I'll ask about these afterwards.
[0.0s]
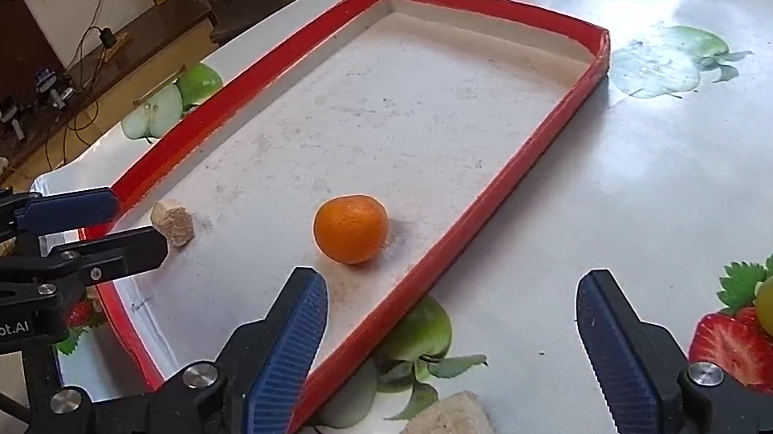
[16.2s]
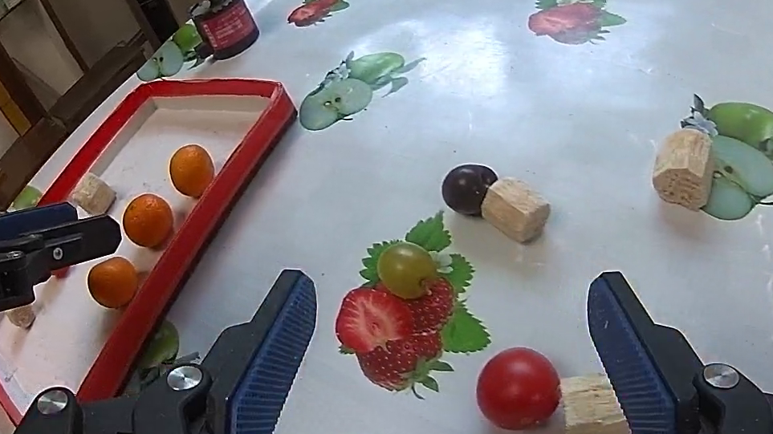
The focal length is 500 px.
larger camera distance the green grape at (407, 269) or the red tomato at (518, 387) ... green grape
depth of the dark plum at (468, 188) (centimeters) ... 24
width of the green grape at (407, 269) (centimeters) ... 3
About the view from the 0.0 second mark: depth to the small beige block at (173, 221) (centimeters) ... 25
